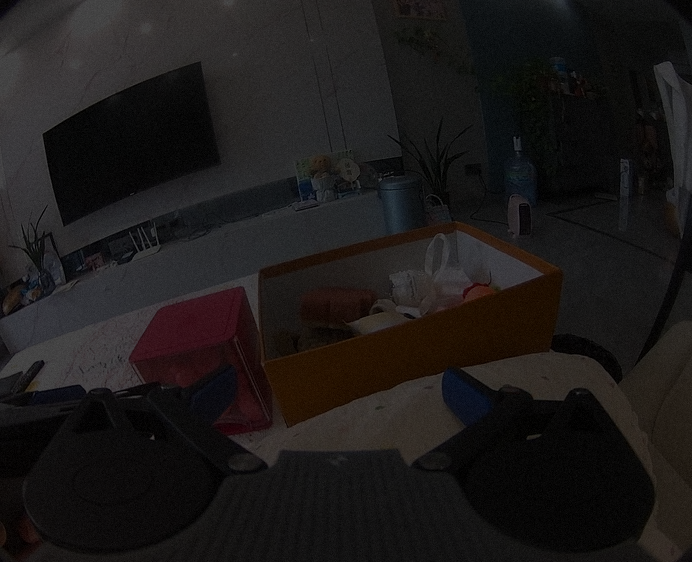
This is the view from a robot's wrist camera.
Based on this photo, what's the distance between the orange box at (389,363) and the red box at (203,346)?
0.15 m
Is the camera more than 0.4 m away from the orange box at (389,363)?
No
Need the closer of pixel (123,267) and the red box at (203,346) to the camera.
The red box at (203,346)
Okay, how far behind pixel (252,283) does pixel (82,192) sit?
0.82 m
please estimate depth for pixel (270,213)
1.87 m
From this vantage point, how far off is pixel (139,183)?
1.56 m
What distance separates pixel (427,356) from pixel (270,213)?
1.77 m
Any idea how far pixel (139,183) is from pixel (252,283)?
1.51 m
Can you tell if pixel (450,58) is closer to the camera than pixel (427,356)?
No
